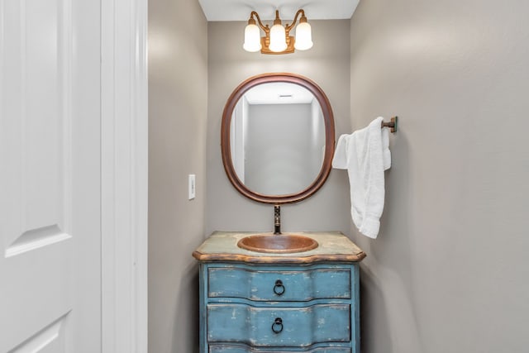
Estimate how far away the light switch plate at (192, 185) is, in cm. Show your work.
Opposite edges: (192, 174), (192, 199)
Actual size ≈ 13.4 cm
Size in the image = 199 − 174 = 25 px
Focal length ≈ 260 px
Distance from the camera = focal length × actual size ÷ size in the image = 260 × 13.4 ÷ 25 = 139.4 cm
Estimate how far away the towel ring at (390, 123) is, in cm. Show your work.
Opposite edges: (381, 124), (398, 124)
Actual size ≈ 6.8 cm
Size in the image = 398 − 381 = 17 px
Distance from the camera = focal length × actual size ÷ size in the image = 260 × 6.8 ÷ 17 = 104.0 cm
